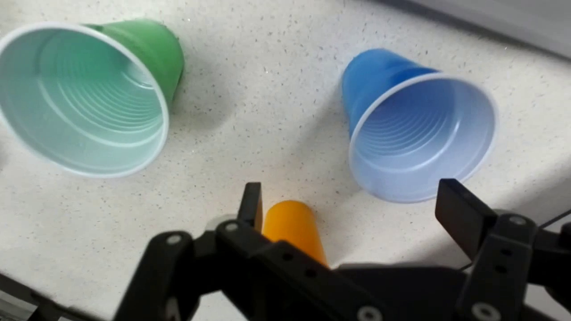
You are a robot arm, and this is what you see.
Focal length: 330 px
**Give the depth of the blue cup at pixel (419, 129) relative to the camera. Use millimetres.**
Approximately 264 mm.

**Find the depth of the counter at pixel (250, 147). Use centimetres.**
Approximately 33.3 cm.

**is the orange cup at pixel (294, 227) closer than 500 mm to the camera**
Yes.

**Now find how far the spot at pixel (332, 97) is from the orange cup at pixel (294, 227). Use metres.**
Approximately 0.134 m.

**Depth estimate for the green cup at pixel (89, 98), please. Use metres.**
Approximately 0.237 m.

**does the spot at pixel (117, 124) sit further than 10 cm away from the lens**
Yes.

